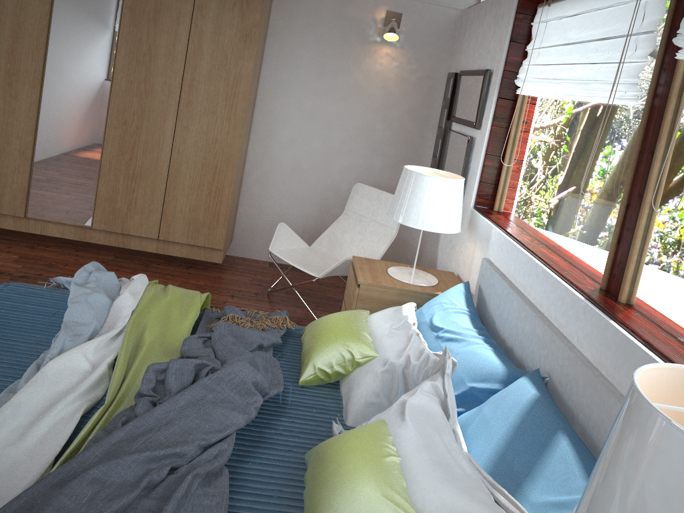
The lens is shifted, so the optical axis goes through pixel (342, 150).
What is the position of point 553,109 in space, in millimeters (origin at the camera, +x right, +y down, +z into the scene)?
(1031, -199, 2841)

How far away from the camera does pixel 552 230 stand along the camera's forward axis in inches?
103

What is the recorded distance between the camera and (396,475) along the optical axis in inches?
59.4

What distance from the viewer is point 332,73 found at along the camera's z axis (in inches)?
174

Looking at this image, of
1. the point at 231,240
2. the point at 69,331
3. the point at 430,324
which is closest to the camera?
the point at 69,331

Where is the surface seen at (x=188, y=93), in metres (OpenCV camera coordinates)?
(-1.00, -0.38, 3.80)

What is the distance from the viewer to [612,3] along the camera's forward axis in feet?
7.83

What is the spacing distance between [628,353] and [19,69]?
3709 millimetres

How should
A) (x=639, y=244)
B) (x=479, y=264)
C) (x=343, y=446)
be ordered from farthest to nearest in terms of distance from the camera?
(x=479, y=264), (x=639, y=244), (x=343, y=446)

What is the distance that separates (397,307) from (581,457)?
3.81 ft

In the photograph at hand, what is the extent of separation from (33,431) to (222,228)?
230 cm

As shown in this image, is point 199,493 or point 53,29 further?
point 53,29

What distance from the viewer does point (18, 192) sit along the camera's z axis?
12.5ft

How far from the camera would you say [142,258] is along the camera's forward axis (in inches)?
163

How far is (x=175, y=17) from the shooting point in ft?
12.3

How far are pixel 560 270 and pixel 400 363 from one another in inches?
28.5

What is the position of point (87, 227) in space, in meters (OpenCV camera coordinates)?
(-1.71, 0.51, 3.91)

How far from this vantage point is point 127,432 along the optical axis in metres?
1.59

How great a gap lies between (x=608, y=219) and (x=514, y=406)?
79cm

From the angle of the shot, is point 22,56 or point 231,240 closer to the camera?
point 22,56

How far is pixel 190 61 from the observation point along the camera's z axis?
3779 millimetres

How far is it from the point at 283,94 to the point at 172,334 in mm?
2406

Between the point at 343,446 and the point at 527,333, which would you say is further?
the point at 527,333
